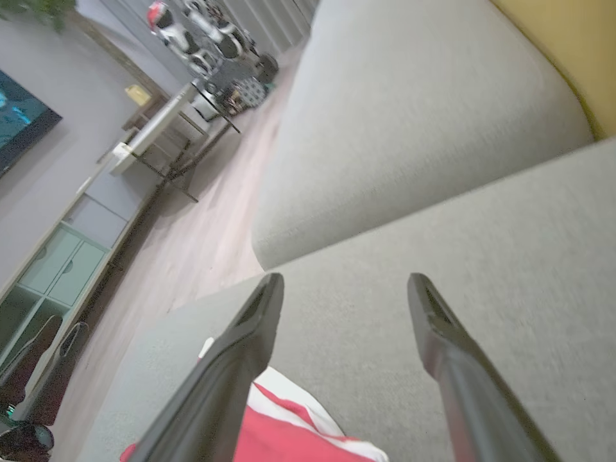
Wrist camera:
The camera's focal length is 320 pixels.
Prompt: Looking from the camera, how much further away is pixel [178, 154] than pixel [262, 94]?
(A) 22 cm (B) 42 cm (C) 78 cm
Response: B

Prompt: Depth estimate for pixel [557, 345], please.
(A) 17 cm (B) 11 cm
Response: A

Prompt: Report the depth value at pixel [353, 136].
(A) 36 cm (B) 54 cm
Response: B

Prompt: What is the true 3D distance from pixel [178, 154] to pixel [342, 61]?
(A) 551 cm (B) 258 cm (C) 2520 cm (D) 1178 cm
Response: B

Prompt: Depth check: is pixel [54, 145] in front of pixel [342, 61] from the camera's point of view?
(A) Yes (B) No
Response: B

Prompt: How far into the scene is pixel [278, 102], counting from the camera?
(A) 392 cm (B) 141 cm (C) 235 cm
Response: C

Prompt: Pixel [353, 136] and pixel [54, 145]: distance?
(A) 465 cm (B) 267 cm (C) 153 cm
Response: B

